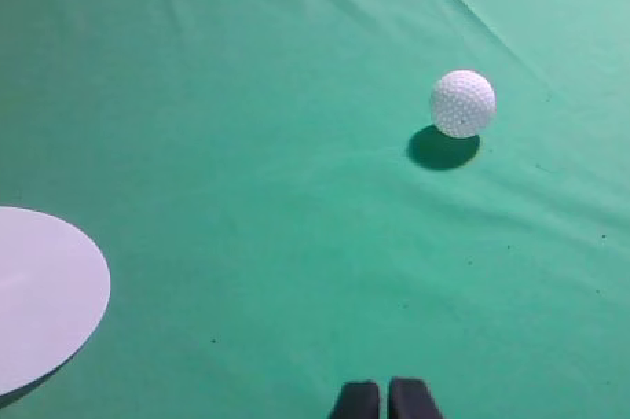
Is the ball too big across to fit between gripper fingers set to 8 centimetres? nope
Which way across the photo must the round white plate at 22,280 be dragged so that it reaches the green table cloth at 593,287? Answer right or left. right
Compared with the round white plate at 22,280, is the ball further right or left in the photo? right
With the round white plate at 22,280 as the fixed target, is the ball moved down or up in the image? down
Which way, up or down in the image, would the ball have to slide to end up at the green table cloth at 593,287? down
